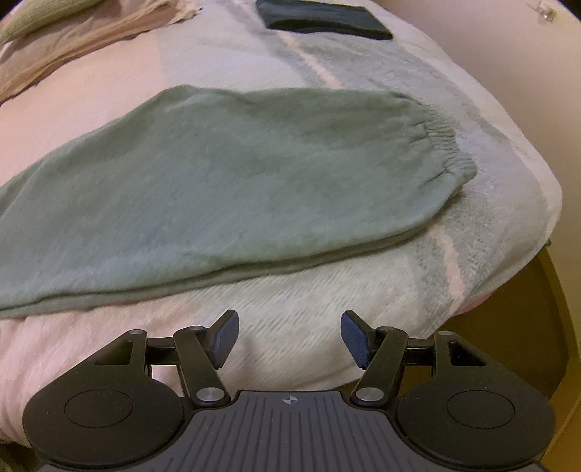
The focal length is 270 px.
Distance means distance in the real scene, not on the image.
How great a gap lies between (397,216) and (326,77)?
27.9cm

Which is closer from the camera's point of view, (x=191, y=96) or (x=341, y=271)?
(x=341, y=271)

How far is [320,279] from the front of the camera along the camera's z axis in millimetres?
210

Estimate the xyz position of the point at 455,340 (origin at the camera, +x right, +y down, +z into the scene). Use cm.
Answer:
(5.6, 2.9, 7.7)

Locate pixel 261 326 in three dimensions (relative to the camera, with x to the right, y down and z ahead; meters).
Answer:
(-0.023, 0.051, 0.191)

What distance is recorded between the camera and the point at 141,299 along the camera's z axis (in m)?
0.19

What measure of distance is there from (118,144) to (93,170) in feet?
0.13

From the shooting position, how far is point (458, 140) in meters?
0.33

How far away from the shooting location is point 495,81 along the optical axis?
2.353ft

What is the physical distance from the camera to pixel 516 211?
0.28 metres

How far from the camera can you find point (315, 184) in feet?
0.81

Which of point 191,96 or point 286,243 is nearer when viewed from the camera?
point 286,243

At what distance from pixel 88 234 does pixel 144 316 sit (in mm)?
97

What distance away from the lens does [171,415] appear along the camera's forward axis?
49mm

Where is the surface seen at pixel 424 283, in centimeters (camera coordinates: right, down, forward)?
(11.9, 2.5, 22.4)

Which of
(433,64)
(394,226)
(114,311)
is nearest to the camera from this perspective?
(114,311)

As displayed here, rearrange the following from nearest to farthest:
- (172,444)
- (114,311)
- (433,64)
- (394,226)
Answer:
1. (172,444)
2. (114,311)
3. (394,226)
4. (433,64)

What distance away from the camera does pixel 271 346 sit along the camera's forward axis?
187 mm

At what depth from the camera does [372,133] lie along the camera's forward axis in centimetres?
28.3

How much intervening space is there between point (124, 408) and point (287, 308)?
155 millimetres

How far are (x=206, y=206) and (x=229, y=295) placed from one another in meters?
0.08

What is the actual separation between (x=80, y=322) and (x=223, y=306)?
0.434 feet

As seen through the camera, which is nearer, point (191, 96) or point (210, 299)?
point (210, 299)
